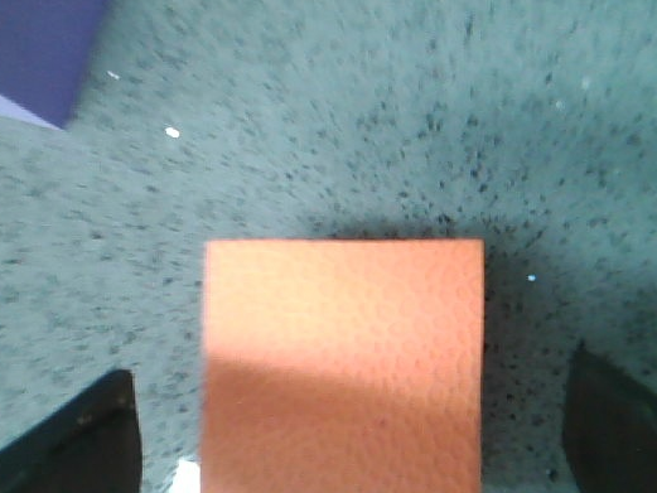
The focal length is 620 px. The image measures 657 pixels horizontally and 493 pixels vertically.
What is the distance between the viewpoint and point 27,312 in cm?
21.0

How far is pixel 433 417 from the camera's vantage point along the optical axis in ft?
0.394

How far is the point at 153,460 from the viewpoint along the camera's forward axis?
0.636ft

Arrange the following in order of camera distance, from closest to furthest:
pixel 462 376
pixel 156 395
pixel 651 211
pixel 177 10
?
pixel 462 376, pixel 651 211, pixel 156 395, pixel 177 10

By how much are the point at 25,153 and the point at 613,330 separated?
199 mm

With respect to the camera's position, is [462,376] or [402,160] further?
[402,160]

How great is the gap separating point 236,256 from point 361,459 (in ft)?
0.159

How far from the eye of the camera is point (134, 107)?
214mm

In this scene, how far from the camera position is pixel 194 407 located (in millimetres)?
194

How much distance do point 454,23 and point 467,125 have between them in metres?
0.034

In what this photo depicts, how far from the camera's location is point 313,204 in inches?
7.76

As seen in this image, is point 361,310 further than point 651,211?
No

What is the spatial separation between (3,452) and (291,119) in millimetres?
139

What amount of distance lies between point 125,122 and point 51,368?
85mm

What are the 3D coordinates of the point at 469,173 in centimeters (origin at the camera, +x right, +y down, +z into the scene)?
(4.3, -2.2, 18.8)

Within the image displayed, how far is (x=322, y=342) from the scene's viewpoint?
4.98 inches

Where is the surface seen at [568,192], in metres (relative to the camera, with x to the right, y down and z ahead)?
(0.070, -0.016, 0.181)

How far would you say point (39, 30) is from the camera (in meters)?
0.193

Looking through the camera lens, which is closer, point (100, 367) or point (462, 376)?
point (462, 376)

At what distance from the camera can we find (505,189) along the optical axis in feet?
0.607

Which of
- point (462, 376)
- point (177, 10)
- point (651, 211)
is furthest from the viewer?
point (177, 10)

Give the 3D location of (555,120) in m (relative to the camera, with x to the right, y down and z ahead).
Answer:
(0.068, -0.038, 0.185)
